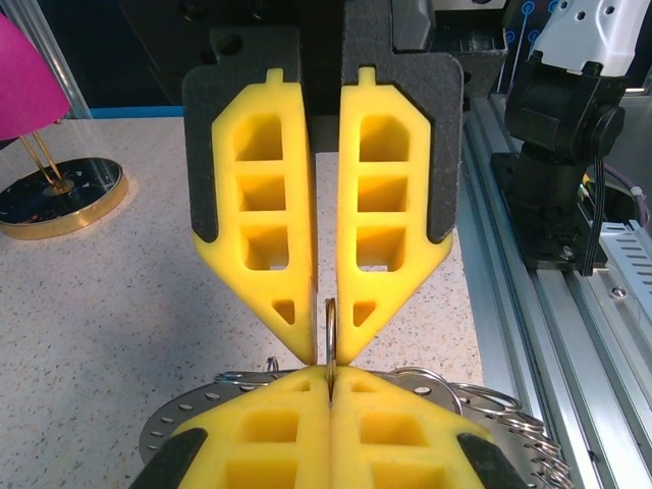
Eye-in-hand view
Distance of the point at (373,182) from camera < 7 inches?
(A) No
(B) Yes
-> B
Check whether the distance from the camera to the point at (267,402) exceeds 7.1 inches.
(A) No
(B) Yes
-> A
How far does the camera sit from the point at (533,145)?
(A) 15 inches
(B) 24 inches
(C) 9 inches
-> A
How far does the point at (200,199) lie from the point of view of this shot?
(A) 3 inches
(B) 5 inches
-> A
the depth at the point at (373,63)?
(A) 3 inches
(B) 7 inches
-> A
